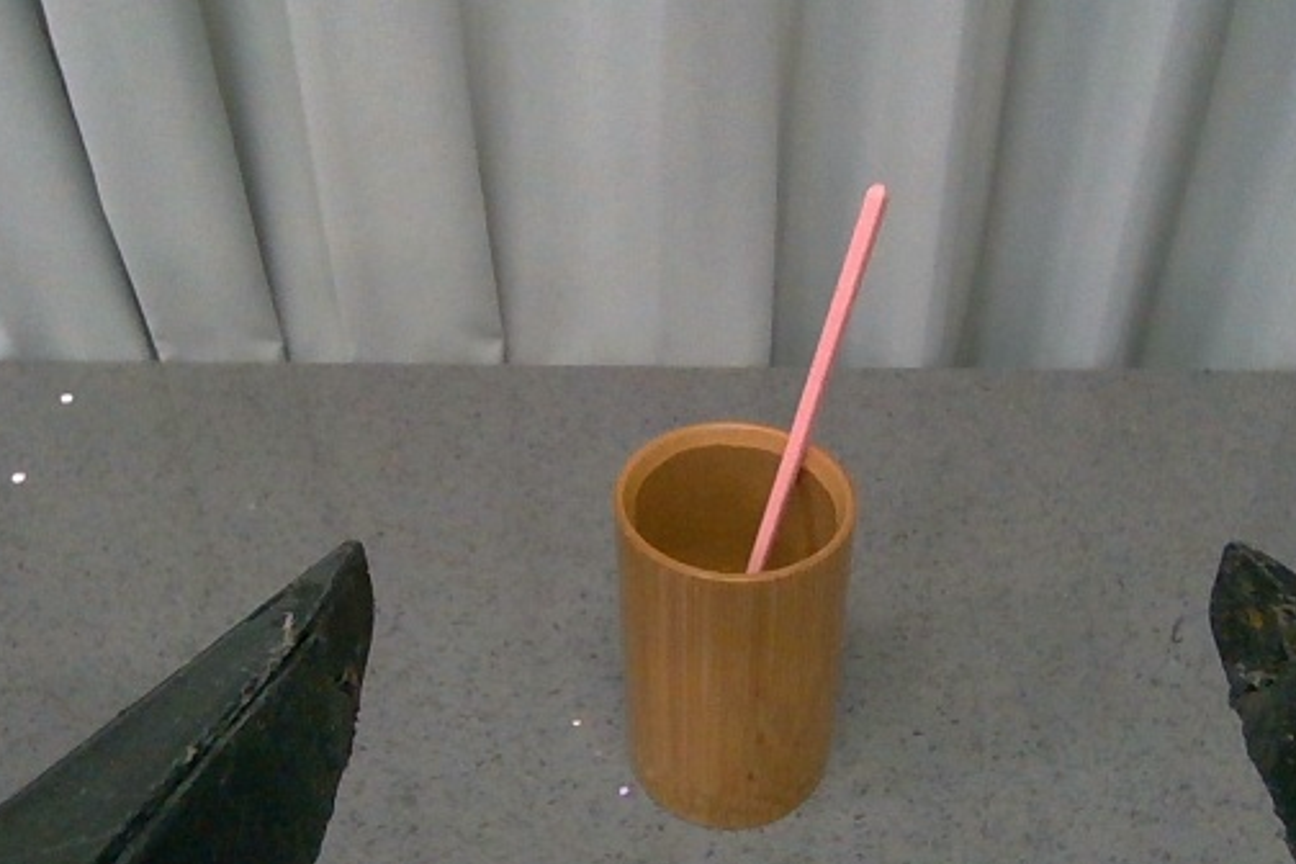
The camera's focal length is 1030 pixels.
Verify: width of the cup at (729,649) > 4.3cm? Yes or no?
Yes.
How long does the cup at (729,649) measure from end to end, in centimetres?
Maybe 14.9cm.
